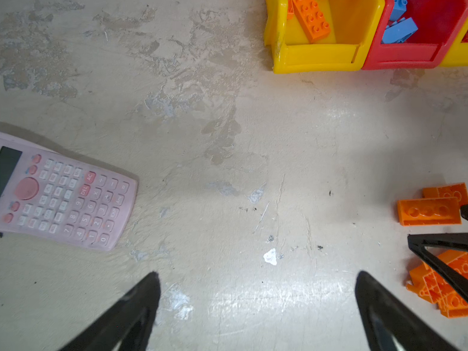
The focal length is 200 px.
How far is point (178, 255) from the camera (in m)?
0.224
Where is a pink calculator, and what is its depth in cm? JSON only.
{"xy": [52, 197], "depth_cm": 20.1}
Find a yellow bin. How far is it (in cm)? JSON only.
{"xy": [352, 10], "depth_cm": 25.5}
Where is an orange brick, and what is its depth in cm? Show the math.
Pixel: (315, 25)
Opposite edges: (299, 22), (321, 11)
Span in pixels = sqrt((321 - 299)**2 + (22 - 11)**2) = 25 px
True span ~ 3.3 cm
Distance from the camera = focal length * true span / span in pixels = 200 * 3.3 / 25 = 26.4 cm
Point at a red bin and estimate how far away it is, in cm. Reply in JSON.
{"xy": [438, 12], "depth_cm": 26.7}
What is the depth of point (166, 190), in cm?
23.2
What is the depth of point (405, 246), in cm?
27.0
